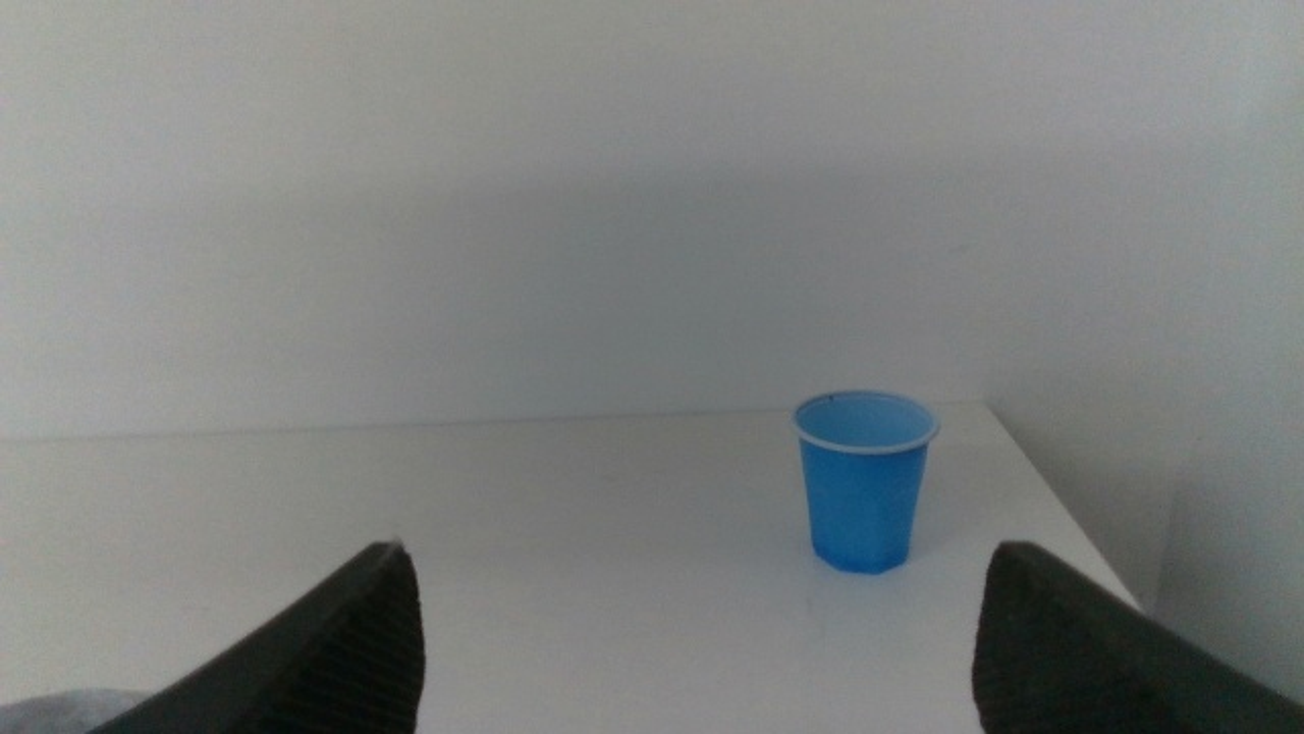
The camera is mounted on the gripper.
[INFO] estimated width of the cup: 0.054m
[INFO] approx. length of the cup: 0.091m
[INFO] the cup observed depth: 0.478m
